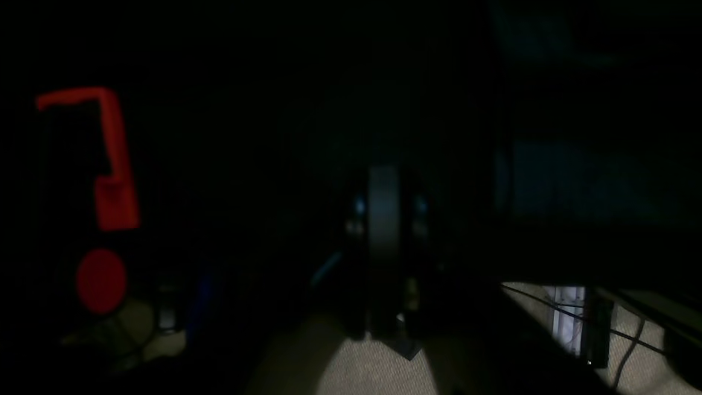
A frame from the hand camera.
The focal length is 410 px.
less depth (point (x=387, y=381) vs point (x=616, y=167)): Point (x=616, y=167).
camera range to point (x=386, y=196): 9.8 centimetres.
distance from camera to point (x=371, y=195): 9.9 centimetres.
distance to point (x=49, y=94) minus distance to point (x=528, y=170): 2.3 centimetres.
